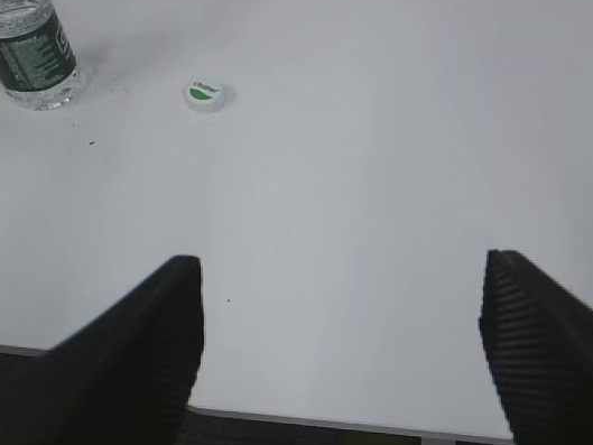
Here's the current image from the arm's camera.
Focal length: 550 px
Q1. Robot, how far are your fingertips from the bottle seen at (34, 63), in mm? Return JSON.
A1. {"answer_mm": 392}

